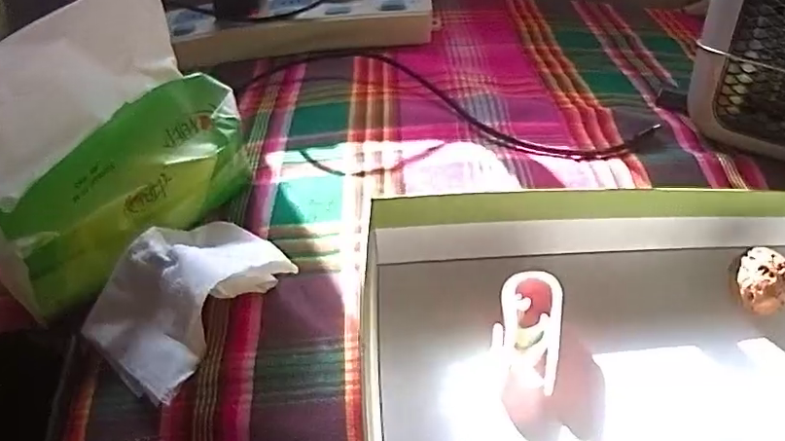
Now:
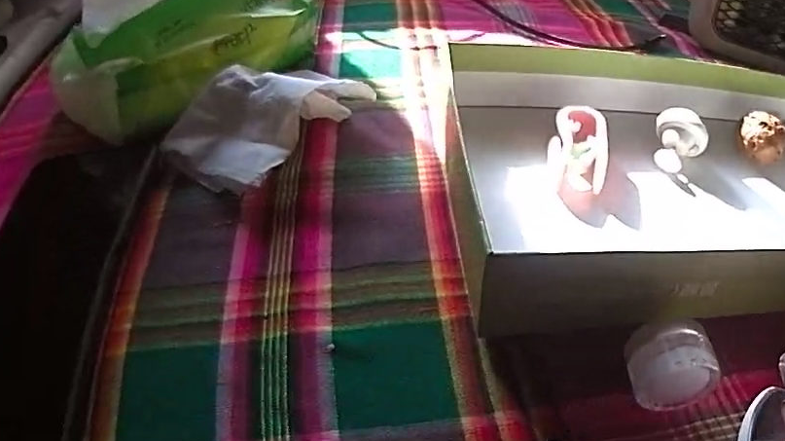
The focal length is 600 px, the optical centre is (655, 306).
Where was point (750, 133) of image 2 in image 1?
[747, 281]
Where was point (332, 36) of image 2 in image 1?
[273, 157]
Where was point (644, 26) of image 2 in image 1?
[638, 111]
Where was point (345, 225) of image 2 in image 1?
out of view
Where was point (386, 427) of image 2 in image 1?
out of view
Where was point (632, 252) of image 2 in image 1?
out of view
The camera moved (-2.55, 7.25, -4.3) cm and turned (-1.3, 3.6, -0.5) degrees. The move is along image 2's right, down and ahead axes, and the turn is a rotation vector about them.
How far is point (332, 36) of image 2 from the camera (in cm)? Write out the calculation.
In image 1: (273, 157)
Lens distortion: too large to triangulate
Estimated depth ≈ 29.0 cm
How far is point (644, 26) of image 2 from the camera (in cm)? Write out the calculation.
In image 1: (638, 111)
Lens distortion: too large to triangulate
Estimated depth ≈ 41.3 cm
